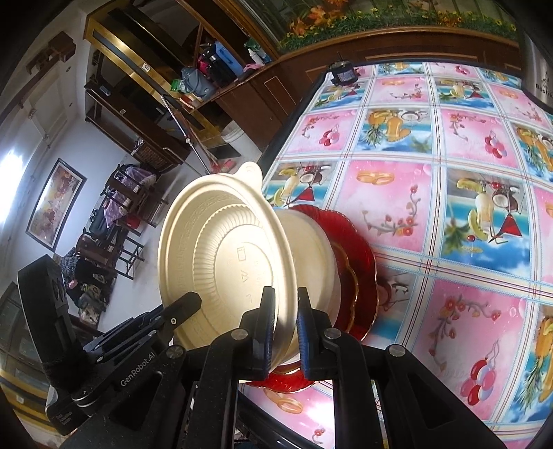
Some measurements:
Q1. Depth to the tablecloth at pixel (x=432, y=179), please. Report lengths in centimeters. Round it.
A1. around 21 centimeters

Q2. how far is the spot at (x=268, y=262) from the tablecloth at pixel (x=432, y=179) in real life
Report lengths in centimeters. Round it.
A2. around 22 centimeters

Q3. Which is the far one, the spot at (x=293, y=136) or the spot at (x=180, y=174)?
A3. the spot at (x=180, y=174)

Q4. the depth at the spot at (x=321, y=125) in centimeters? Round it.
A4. around 38 centimeters

